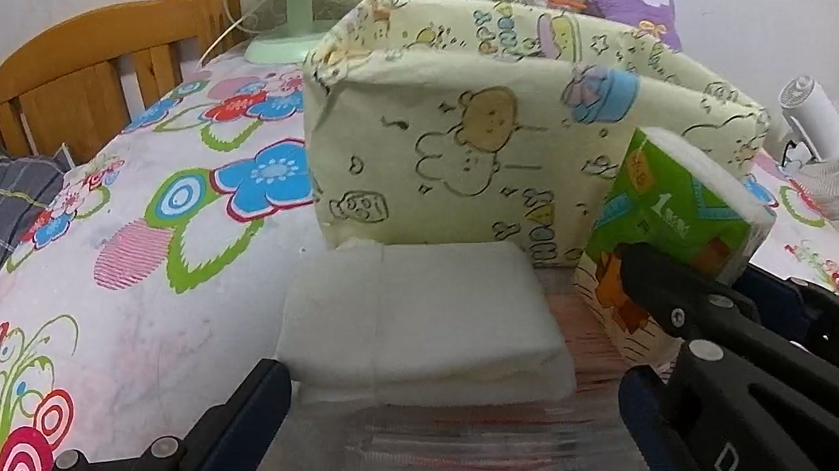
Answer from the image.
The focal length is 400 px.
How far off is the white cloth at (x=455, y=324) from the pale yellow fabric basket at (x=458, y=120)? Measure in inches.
I'd say 2.6 in.
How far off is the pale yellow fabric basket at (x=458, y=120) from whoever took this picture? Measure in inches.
The camera is 5.1 in from the pale yellow fabric basket at (x=458, y=120).
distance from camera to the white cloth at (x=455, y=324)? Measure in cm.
Around 11.5 cm.
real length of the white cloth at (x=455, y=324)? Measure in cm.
8.2 cm or so.
